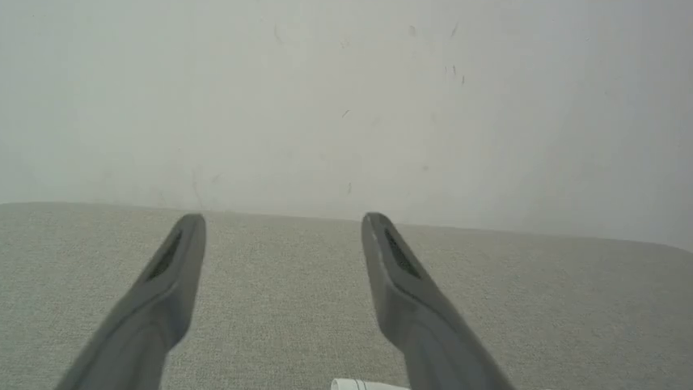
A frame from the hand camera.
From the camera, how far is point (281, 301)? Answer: About 35.1 centimeters.
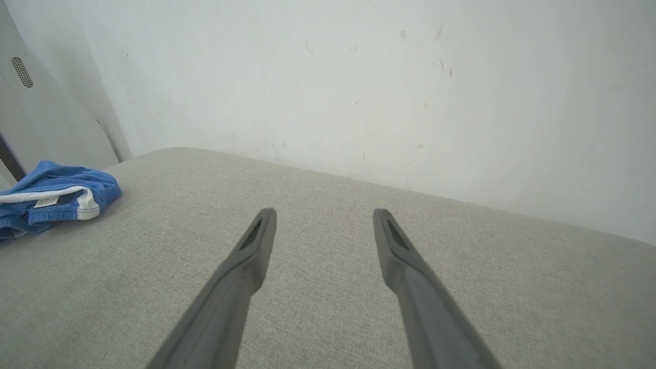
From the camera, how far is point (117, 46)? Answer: About 78.0 centimeters.
